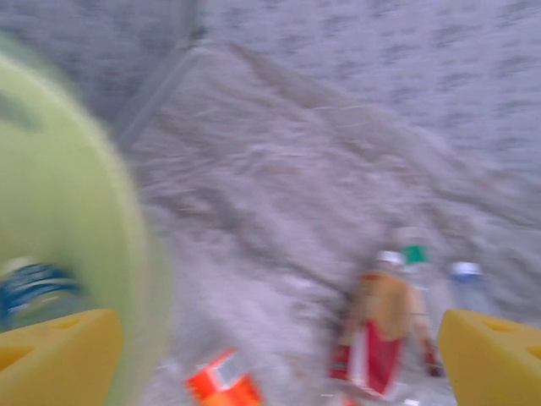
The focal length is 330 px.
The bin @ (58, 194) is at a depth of 9.2 inches.
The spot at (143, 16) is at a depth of 19.7 inches.
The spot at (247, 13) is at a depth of 23.6 inches.
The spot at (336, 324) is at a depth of 17.1 inches.
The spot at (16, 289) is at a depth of 10.9 inches.
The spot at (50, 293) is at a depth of 11.1 inches.
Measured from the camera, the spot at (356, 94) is 25.7 inches away.
